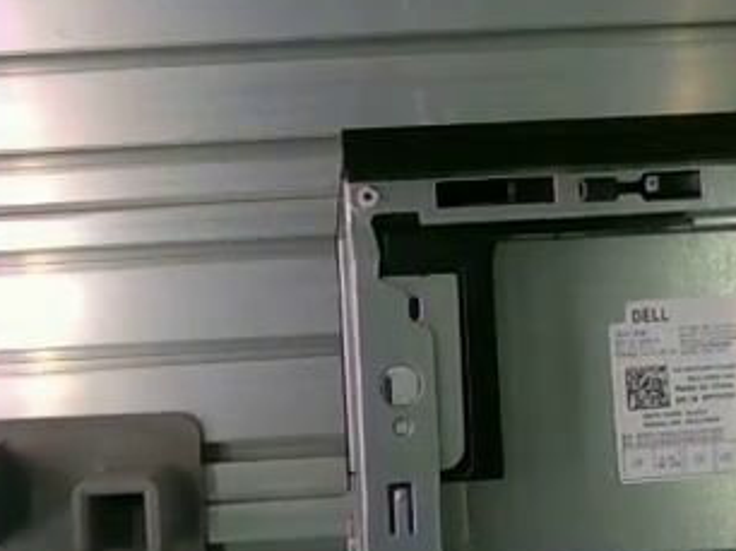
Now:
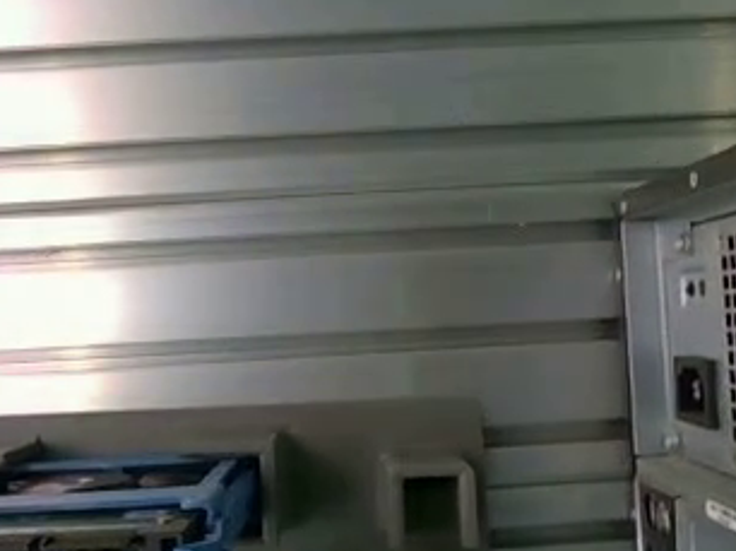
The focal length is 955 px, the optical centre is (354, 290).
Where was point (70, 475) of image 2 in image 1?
out of view
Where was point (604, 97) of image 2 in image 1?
[331, 113]
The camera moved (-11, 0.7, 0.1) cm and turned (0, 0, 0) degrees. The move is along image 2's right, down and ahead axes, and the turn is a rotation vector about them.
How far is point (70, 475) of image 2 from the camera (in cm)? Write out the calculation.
Match in image 1: out of view, so can't triangulate
Depth by eye ≈ 32.4 cm
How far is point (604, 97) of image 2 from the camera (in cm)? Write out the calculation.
Match in image 1: (331, 113)
Lens distortion: small
With the camera's turn undone = (331, 113) rotated by (0, 0, 0) degrees = (331, 113)
Shift in x = 331 − 604 = -273 px
Pixels from centre = 331 − 354 = -23 px
Depth = (focal length × move right − pixels from centre × move ahead) / shift = (955 × (-11) − (-23) × 0.1) / (-273) = (-10505 − (-2.3)) / (-273) = -10502.7 / (-273) = 38.5 cm
